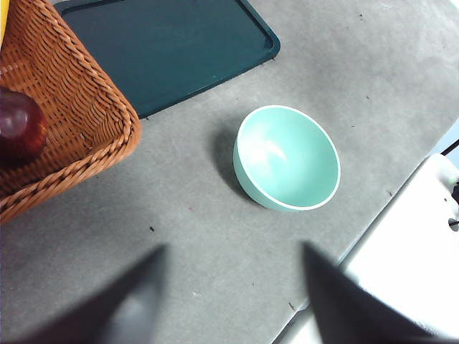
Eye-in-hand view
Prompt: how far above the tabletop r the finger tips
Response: 19.5 cm

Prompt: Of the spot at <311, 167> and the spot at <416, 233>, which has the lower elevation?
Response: the spot at <416, 233>

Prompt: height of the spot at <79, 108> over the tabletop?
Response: 2.8 cm

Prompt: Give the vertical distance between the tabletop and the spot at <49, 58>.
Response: 3.7 cm

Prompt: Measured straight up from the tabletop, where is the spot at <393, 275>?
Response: 0.0 cm

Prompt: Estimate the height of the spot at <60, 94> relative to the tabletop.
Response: 2.0 cm

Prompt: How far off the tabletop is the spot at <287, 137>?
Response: 2.1 cm

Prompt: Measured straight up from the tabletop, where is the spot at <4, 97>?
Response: 7.1 cm

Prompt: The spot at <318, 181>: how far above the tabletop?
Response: 3.2 cm

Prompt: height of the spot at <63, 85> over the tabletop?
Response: 3.1 cm

